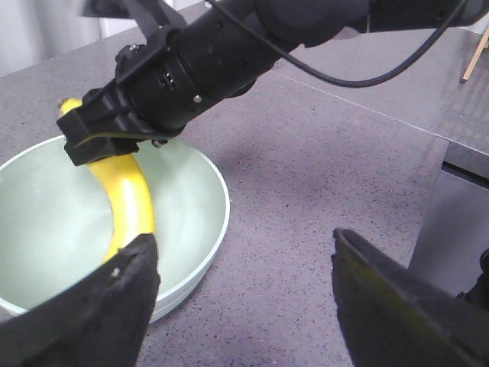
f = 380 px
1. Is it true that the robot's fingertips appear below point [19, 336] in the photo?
Nope.
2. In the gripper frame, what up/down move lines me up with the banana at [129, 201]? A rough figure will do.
The TCP, moving up or down in the gripper frame to center on the banana at [129, 201], needs to go 7cm down.
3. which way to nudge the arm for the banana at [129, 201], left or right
With respect to the fingers, the banana at [129, 201] is located on the left.
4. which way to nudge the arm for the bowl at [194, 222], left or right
With respect to the fingers, the bowl at [194, 222] is located on the left.
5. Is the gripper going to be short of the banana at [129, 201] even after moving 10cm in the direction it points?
yep
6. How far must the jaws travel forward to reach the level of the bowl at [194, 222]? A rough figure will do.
In the gripper's forward direction, the gap from the tips to the bowl at [194, 222] measures 23cm.
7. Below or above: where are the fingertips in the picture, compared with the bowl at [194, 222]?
In the picture, the fingertips are below the bowl at [194, 222].
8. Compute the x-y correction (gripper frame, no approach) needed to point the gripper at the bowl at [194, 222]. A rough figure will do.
The in-plane displacement from the gripper axis to the bowl at [194, 222] amounts to 5cm left and 11cm down.
